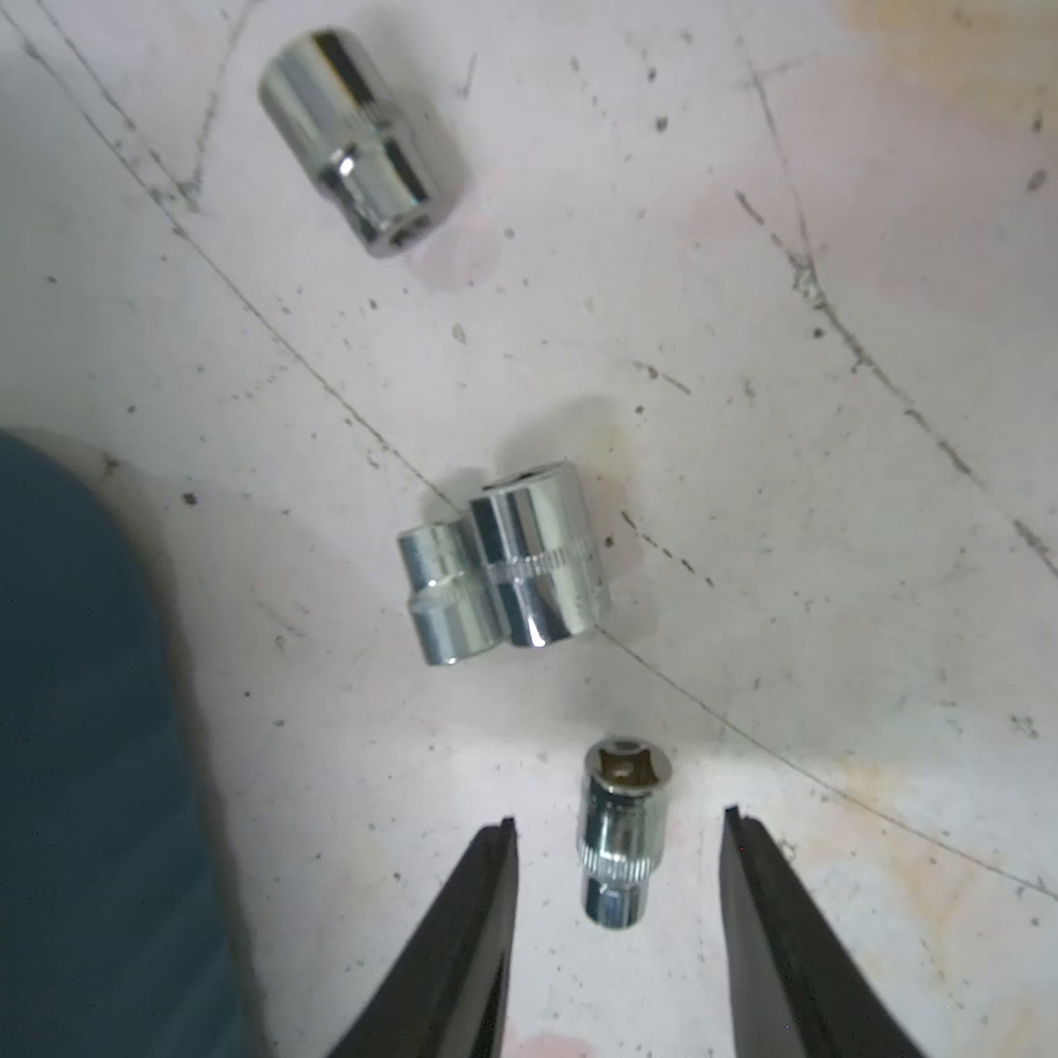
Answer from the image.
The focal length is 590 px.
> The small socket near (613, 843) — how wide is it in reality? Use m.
0.015 m
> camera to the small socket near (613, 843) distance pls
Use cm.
10.7 cm
